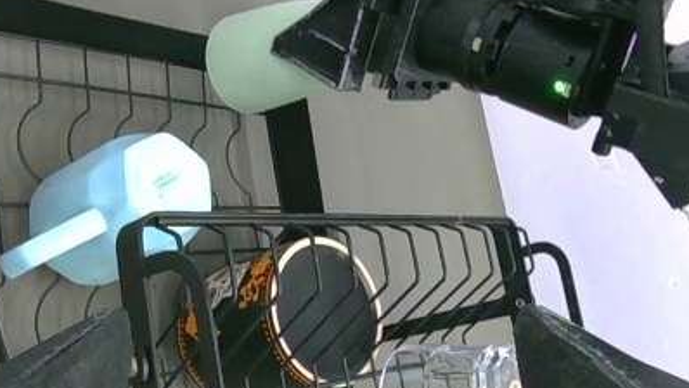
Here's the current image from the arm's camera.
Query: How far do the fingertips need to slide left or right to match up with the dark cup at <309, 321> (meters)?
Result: Left 0.008m.
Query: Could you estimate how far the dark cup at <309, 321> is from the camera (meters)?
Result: 0.438m.
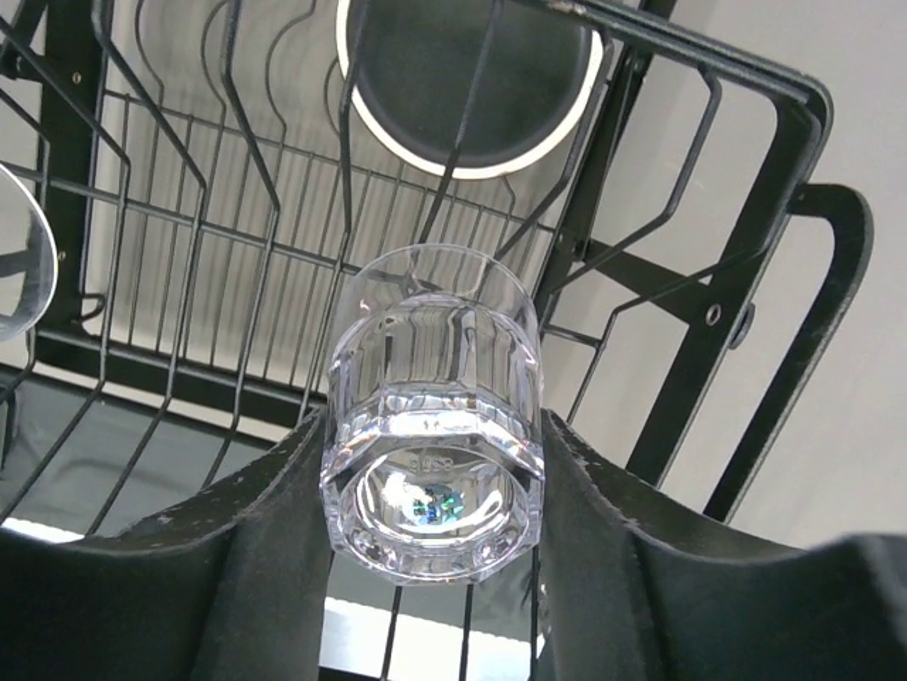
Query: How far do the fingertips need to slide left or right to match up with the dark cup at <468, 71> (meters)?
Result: Right 0.010m.
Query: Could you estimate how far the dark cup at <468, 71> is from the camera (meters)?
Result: 0.214m.
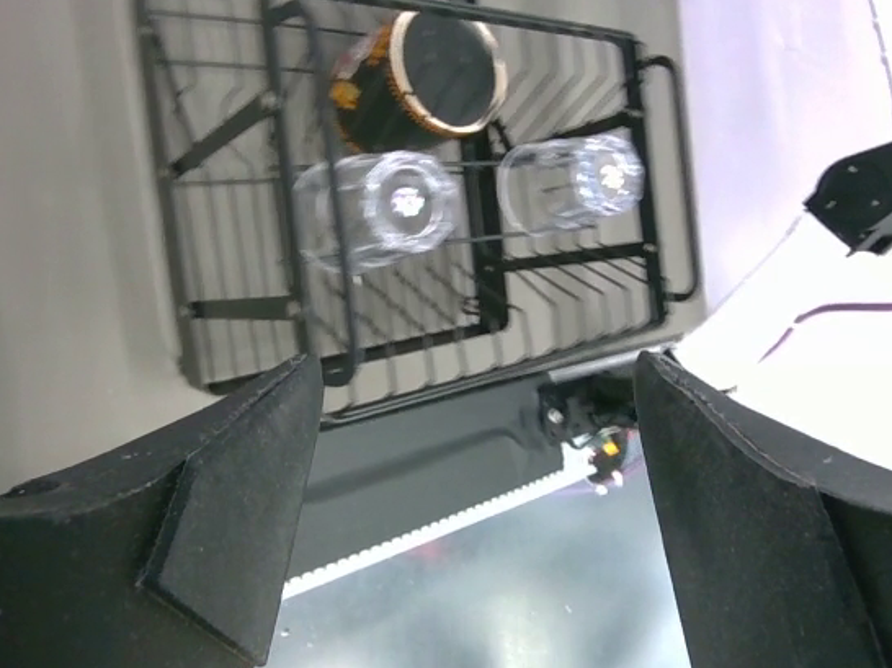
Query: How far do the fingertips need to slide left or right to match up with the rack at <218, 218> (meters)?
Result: Left 0.200m.
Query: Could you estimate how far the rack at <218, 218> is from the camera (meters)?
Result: 0.491m.
